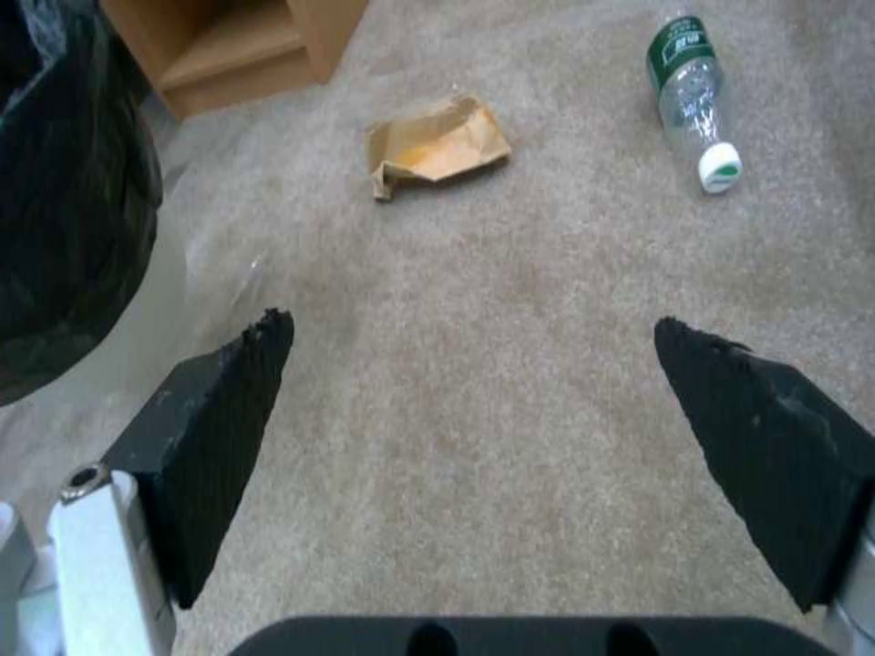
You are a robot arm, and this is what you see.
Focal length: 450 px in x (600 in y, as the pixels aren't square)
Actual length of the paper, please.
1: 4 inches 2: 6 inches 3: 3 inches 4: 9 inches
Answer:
2: 6 inches
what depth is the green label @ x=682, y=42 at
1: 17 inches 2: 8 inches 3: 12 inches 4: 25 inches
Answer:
1: 17 inches
